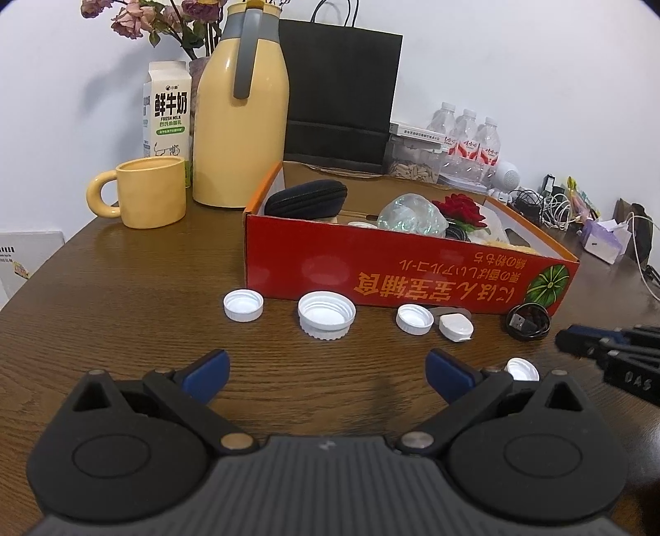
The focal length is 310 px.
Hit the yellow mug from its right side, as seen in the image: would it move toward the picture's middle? no
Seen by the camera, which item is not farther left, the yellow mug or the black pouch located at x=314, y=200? the black pouch
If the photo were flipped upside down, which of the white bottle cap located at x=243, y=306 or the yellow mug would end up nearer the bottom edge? the yellow mug
